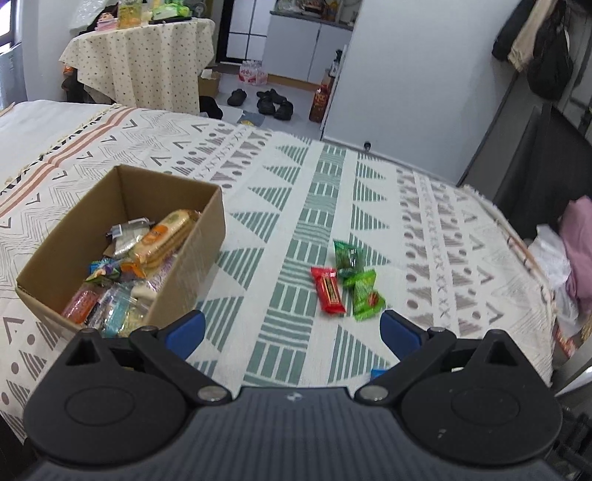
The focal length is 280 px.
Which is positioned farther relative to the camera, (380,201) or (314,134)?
(314,134)

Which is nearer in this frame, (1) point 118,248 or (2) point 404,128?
(1) point 118,248

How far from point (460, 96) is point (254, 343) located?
5.162 ft

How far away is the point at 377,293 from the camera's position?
32.3 centimetres

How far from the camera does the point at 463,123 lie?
1.235 m

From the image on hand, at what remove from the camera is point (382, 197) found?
1.668 feet

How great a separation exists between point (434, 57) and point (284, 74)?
1.677 meters

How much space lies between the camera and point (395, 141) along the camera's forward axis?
1450mm

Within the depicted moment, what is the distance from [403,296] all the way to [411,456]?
1.123ft

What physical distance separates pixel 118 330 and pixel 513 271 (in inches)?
23.65

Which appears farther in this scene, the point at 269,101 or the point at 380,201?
the point at 269,101

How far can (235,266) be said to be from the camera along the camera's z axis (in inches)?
13.21

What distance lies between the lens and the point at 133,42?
55.6 cm

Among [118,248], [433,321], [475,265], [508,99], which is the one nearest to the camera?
[118,248]

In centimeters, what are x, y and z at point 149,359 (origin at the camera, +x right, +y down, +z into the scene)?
(-4.4, 3.4, 7.0)

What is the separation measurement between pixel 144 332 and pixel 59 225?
0.740ft

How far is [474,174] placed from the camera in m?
1.344

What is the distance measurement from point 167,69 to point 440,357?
3.148ft

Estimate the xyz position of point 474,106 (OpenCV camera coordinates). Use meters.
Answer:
(1.006, -0.775, 1.140)

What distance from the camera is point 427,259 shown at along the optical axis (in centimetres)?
41.3

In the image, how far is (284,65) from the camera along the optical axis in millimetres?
2246

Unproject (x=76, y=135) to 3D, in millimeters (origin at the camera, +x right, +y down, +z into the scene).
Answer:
(-553, -281, 494)

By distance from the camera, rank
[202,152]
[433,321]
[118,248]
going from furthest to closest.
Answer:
1. [202,152]
2. [433,321]
3. [118,248]
